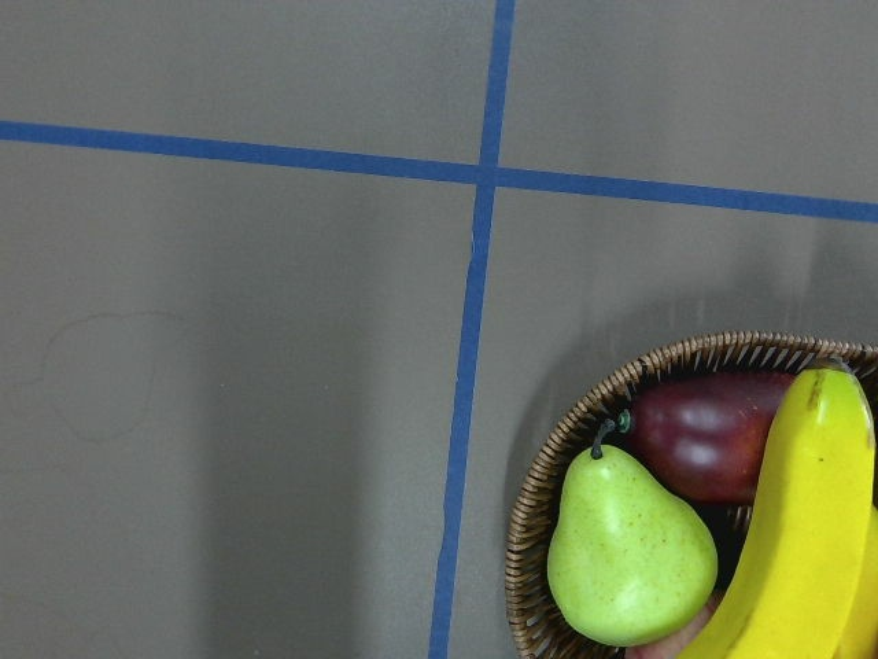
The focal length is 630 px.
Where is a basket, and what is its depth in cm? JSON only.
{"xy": [541, 632], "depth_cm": 31.8}
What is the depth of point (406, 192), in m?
0.34
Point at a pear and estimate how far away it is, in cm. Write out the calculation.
Position in the image: (633, 552)
Edges: (565, 619), (671, 494)
Apparent span = √((671 - 565)² + (619 - 494)²) = 164 px
Actual span ≈ 7.3 cm
Depth = focal length × actual span / apparent span = 630 × 7.3 / 164 = 28.0 cm
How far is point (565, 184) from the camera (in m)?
0.34
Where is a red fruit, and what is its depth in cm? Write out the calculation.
Position in the image: (700, 429)
Edges: (709, 374), (709, 501)
Apparent span = 501 - 374 = 127 px
Actual span ≈ 5.8 cm
Depth = focal length × actual span / apparent span = 630 × 5.8 / 127 = 28.8 cm
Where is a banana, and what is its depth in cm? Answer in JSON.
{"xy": [788, 600], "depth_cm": 23.6}
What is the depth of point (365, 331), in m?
0.34
